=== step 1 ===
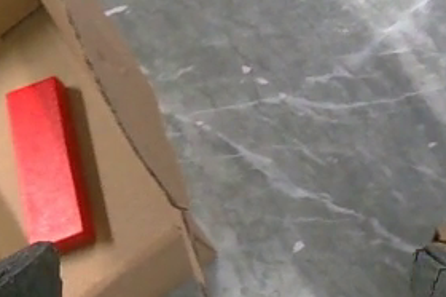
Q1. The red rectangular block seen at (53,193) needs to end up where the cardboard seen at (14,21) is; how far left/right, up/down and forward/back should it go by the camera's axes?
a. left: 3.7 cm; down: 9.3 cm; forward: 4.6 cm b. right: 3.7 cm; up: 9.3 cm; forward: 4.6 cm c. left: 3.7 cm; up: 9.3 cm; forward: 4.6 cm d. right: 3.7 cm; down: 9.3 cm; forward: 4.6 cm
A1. c.

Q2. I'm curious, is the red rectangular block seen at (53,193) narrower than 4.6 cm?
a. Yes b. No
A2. a.

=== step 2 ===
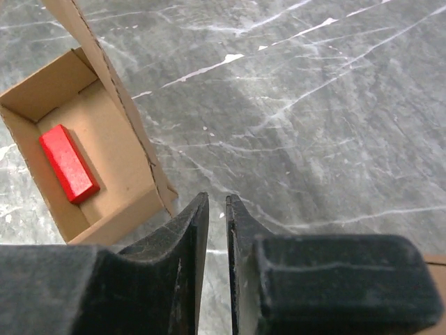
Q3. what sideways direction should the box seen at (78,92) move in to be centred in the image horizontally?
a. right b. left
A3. a.

